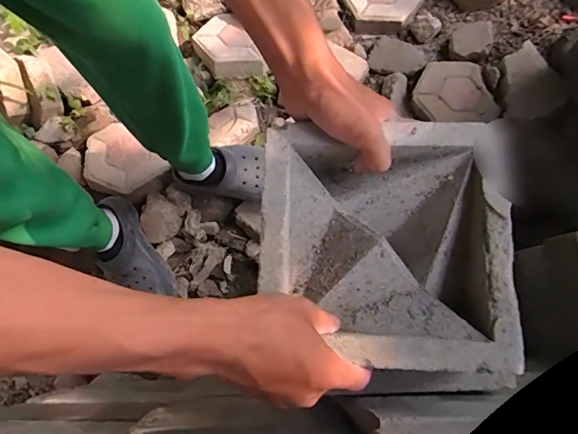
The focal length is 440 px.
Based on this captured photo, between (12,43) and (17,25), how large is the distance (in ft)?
0.179

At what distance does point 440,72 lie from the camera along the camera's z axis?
1.051 m

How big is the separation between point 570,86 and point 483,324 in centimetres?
88.6

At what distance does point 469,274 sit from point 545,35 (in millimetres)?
1014

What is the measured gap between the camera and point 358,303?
0.378 m

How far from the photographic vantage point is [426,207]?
38.7cm

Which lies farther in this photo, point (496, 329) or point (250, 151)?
point (250, 151)

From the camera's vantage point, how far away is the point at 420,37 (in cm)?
108.3

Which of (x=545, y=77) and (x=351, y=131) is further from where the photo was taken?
(x=545, y=77)

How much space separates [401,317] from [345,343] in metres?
0.062

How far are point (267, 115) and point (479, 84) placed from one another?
1.637 feet

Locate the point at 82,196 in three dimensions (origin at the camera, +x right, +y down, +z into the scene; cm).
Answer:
(-35.5, -3.5, 75.3)

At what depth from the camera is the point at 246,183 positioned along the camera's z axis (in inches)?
36.09

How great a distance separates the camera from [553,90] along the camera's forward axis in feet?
3.274

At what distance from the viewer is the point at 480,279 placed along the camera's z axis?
13.74 inches

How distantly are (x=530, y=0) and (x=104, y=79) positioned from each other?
3.536 ft

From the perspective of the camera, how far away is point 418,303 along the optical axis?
14.45 inches

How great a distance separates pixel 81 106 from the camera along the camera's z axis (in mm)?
1051

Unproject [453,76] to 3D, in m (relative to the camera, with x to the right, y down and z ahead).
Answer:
(0.389, -0.333, 1.035)

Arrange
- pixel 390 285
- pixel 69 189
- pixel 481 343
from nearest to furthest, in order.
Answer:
pixel 481 343 < pixel 390 285 < pixel 69 189

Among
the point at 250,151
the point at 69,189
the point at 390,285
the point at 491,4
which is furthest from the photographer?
the point at 491,4

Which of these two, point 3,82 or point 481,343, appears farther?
point 3,82

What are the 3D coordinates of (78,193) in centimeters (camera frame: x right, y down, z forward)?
(-36.0, -4.1, 74.8)
